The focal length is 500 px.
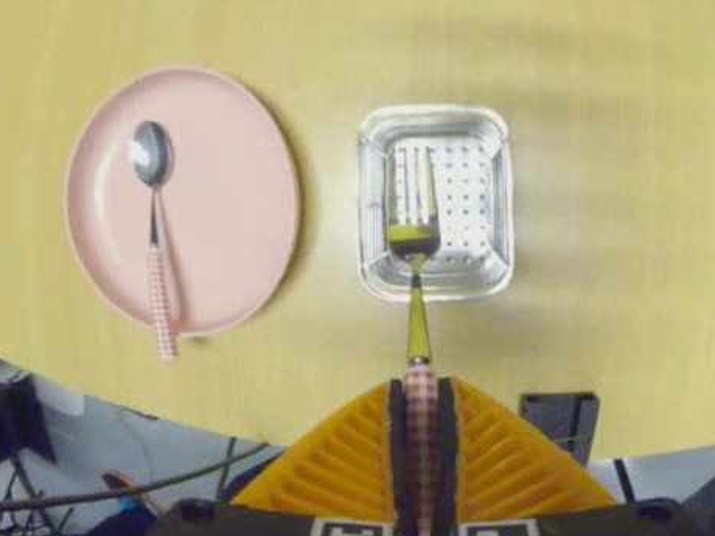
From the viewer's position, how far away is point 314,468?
0.332 feet

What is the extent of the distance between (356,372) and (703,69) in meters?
0.36

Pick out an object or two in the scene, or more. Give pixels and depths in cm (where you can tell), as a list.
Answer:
- pink plate (232, 221): 35.2 cm
- wire cutlery holder (434, 202)
- spoon (154, 221): 36.0 cm
- bench (605, 66): 29.2 cm

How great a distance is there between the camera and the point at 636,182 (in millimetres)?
300

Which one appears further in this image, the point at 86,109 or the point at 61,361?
the point at 61,361

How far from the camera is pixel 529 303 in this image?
0.32 meters

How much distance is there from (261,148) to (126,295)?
171 millimetres

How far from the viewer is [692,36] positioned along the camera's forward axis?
0.27 meters

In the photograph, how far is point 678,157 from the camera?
0.954 ft

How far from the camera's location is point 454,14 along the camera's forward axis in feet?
1.01

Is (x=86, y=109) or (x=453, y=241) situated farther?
(x=86, y=109)

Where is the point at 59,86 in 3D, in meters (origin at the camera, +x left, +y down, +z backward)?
(0.285, -0.170, -0.374)

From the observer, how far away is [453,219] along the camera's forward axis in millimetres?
316

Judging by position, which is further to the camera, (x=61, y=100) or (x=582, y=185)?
(x=61, y=100)

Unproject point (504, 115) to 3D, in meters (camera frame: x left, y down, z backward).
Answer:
(-0.098, -0.116, -0.312)

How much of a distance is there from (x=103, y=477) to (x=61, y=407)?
12.02 inches

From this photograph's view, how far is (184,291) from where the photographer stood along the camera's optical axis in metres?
0.37

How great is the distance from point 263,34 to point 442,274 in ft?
0.79
